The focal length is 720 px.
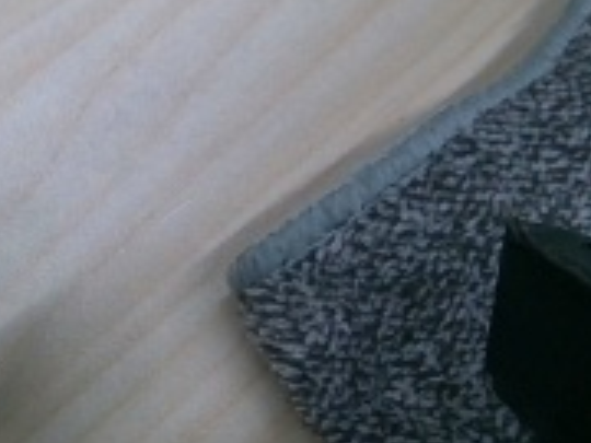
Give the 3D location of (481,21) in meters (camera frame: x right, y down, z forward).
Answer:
(0.036, -0.040, 0.152)

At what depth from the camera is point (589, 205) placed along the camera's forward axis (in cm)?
12.0

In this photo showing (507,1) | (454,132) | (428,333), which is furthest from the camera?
(507,1)

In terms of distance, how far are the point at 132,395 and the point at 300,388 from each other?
2.6 cm

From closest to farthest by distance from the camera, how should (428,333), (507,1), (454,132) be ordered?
1. (428,333)
2. (454,132)
3. (507,1)

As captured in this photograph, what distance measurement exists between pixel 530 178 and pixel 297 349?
4.5 cm

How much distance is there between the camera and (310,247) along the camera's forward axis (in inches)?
4.21

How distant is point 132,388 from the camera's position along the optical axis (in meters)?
0.11

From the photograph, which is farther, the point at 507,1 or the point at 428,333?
the point at 507,1

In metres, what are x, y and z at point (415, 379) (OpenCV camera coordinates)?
(0.018, 0.024, 0.113)

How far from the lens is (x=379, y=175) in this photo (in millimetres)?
121

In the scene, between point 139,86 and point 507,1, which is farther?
point 507,1

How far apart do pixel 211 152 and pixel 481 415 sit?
61mm

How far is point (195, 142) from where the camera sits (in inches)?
5.03

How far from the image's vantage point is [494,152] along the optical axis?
0.12 m

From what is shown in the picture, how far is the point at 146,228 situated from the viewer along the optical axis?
0.12m

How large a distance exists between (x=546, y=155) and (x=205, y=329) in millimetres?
62

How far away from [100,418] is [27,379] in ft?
0.04

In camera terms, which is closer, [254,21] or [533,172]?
[533,172]

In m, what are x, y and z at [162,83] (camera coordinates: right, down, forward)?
(-0.025, -0.026, 0.131)

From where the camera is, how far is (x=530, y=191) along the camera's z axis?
0.12 m

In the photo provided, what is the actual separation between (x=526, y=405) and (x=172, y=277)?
0.06 m

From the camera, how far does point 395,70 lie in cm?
14.3
